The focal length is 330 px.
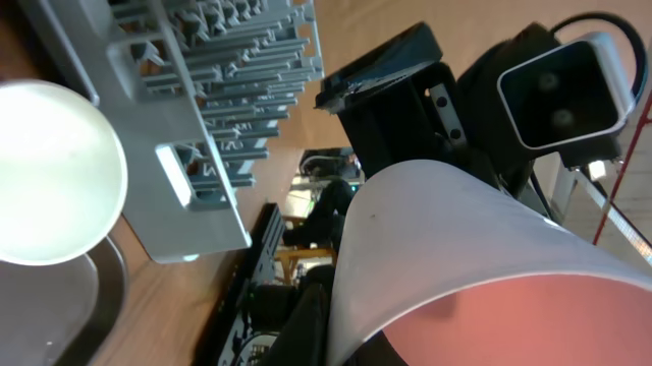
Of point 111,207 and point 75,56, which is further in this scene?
point 75,56

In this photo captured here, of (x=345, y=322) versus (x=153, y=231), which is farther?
(x=153, y=231)

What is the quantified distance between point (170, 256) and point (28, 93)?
0.685 feet

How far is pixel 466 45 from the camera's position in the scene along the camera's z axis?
72.5 cm

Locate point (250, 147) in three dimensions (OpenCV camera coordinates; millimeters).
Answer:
(-104, -47, 436)

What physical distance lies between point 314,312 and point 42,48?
26.4 centimetres

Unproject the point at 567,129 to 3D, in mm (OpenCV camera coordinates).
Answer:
(110, -25, 151)

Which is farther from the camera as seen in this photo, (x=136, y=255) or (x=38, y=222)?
(x=136, y=255)

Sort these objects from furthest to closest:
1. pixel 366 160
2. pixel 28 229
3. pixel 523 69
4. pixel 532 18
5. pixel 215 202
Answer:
1. pixel 532 18
2. pixel 215 202
3. pixel 366 160
4. pixel 523 69
5. pixel 28 229

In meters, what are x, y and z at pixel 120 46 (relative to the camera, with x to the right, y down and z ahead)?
(-0.133, -0.088, 0.209)

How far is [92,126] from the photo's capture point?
16.2cm

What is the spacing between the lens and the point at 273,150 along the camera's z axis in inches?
26.04

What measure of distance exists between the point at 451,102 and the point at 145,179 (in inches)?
9.08

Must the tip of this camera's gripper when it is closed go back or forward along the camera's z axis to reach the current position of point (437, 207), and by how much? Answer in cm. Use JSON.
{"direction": "back", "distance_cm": 1.9}

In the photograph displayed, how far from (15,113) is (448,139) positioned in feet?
0.649

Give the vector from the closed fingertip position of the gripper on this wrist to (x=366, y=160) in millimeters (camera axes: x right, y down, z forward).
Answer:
(23, -47, 98)

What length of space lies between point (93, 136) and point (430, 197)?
16.7 cm

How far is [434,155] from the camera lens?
186 millimetres

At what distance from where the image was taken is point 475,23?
2.309ft

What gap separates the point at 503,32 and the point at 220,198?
71.7 cm

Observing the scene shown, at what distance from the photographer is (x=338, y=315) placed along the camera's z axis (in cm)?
6.8

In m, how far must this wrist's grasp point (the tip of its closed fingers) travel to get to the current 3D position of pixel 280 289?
0.368

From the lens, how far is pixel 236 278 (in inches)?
18.12

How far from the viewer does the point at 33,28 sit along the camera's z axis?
21.0cm

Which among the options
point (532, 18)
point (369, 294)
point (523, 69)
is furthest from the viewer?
point (532, 18)

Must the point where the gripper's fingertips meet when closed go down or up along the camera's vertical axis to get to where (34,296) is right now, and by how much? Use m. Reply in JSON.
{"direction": "down", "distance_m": 0.037}

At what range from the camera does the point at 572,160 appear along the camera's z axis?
0.158m
